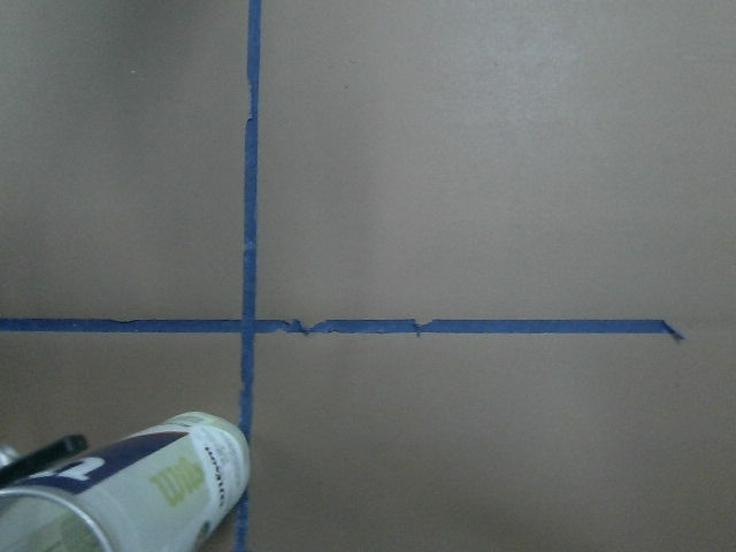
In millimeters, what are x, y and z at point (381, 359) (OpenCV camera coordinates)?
(9, 64, 397)

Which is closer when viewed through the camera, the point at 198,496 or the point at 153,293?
the point at 198,496

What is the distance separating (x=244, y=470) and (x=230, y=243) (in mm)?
167

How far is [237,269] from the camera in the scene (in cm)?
40.9

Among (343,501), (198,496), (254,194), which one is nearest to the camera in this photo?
(198,496)

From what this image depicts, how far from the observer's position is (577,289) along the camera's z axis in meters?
0.394

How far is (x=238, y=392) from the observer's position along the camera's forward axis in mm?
399

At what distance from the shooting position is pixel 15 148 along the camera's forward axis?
0.428 meters

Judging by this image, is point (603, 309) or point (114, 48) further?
point (114, 48)

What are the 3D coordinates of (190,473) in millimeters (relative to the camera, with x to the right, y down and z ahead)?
(-103, 114, 305)

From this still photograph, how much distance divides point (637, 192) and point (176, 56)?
0.376m

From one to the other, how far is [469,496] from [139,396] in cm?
25.6

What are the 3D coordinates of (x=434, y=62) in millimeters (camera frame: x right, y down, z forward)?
(51, -166, 418)

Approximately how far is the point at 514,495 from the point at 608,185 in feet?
0.784

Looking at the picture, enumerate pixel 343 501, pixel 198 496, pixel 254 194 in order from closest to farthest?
pixel 198 496
pixel 343 501
pixel 254 194

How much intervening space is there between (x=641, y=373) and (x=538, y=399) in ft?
0.251

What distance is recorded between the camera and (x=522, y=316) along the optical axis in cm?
39.5

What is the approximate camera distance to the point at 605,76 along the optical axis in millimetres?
410

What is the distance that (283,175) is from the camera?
41.5cm

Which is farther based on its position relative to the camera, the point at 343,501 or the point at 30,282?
the point at 30,282

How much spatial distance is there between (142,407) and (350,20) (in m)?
0.343

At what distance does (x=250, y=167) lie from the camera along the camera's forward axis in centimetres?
41.7

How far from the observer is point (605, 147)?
1.326 ft
